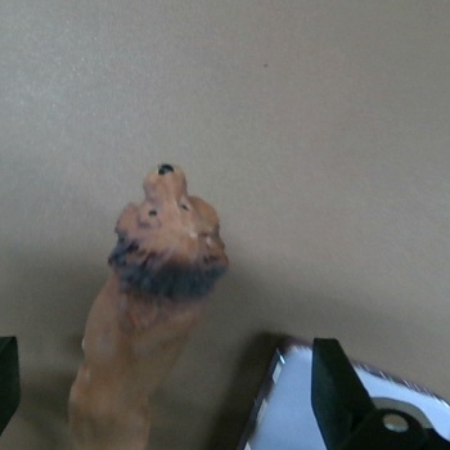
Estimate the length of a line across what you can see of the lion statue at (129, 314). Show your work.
Actual span: about 3.0 cm
Edges: (95, 299), (186, 340)
Span in pixels = sqrt((186 - 95)^2 + (340 - 299)^2) = 100 px
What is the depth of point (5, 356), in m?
0.140
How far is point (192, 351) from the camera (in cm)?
19.3
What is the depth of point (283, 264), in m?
0.198
